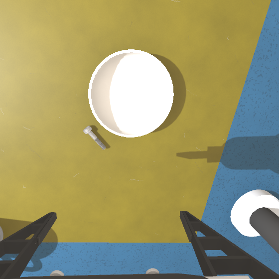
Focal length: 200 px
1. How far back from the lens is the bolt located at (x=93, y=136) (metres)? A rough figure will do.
0.27 metres
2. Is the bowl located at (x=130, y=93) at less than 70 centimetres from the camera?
Yes
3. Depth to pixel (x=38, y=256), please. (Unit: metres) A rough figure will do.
0.32 metres
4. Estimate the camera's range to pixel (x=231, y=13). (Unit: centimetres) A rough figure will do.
26 centimetres
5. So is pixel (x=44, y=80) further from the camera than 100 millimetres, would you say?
Yes
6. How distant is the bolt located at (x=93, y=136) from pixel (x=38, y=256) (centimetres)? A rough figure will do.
23 centimetres
